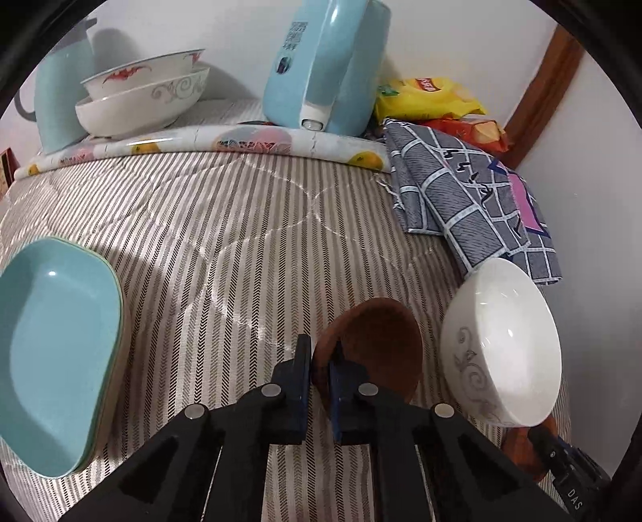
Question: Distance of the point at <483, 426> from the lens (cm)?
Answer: 13.7 centimeters

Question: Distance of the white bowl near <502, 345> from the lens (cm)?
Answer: 15.5 centimeters

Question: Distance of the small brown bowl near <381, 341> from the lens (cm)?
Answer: 12.3 centimeters

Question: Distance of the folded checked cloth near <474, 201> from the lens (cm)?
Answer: 16.8 centimeters

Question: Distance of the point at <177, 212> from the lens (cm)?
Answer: 17.5 centimeters

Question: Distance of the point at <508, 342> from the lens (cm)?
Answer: 15.4 centimeters

